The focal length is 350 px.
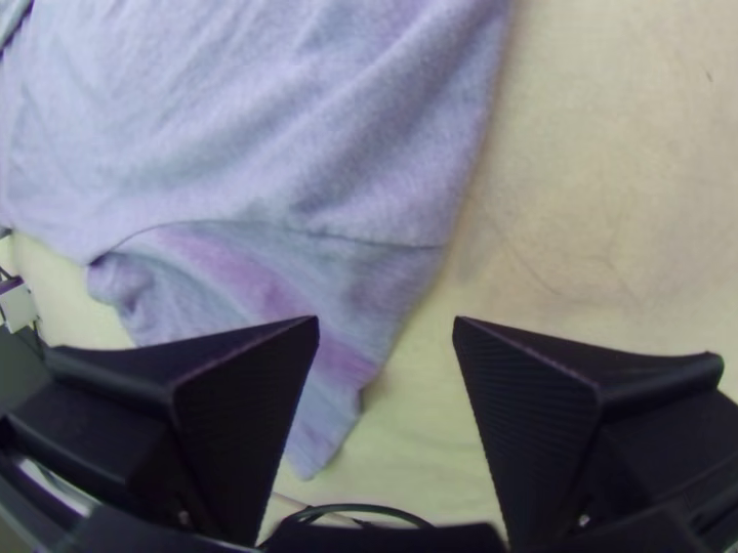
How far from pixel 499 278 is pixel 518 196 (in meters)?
0.03

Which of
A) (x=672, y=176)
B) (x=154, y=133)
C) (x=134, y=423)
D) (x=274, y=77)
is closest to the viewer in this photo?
(x=134, y=423)

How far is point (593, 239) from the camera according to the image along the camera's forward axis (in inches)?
3.91

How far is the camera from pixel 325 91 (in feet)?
0.35

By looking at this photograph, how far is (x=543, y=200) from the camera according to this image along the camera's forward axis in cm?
10.0

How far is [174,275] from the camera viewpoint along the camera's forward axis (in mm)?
167

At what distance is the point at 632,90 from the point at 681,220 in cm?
4.9

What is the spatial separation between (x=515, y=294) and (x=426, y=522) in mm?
188

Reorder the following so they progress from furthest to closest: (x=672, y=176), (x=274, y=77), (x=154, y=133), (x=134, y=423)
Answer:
(x=154, y=133) > (x=274, y=77) > (x=672, y=176) > (x=134, y=423)

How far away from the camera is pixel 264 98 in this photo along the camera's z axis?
0.11 metres

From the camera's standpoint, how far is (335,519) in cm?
23.3

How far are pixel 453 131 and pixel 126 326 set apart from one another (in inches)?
8.57

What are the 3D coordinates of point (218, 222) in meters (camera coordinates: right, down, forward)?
(-0.064, -0.021, 0.139)

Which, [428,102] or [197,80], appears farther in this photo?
[197,80]

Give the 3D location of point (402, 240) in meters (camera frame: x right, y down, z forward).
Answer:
(0.010, -0.011, 0.110)

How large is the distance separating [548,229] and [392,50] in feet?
0.25

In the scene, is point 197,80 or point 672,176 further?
point 197,80

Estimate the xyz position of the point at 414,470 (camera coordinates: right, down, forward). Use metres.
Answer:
(0.023, 0.109, 0.173)

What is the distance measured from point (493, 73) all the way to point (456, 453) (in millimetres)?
166

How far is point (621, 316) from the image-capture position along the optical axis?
106mm

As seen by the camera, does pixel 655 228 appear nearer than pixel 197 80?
Yes

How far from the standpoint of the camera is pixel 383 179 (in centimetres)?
10.9

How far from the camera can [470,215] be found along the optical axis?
11.0 cm
